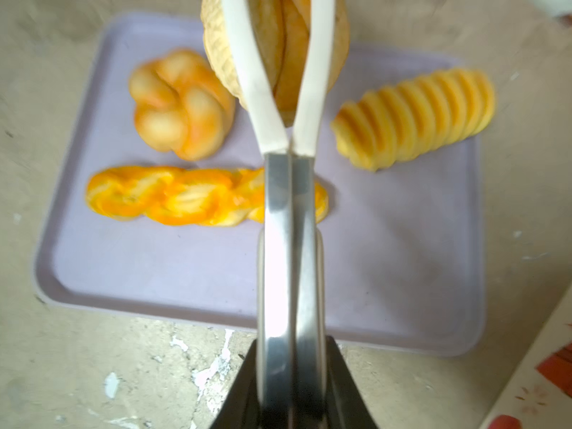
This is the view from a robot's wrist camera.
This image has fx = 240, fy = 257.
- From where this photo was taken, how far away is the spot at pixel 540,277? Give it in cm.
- 21.8 cm.
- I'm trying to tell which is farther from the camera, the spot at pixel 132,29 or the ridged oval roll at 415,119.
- The spot at pixel 132,29.
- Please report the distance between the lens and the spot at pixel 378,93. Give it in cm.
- 21.4 cm.
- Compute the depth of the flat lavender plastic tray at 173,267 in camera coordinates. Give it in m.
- 0.215 m.
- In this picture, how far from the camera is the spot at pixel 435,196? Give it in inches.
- 9.0 in.
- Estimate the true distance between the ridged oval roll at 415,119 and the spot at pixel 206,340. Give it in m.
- 0.250 m.
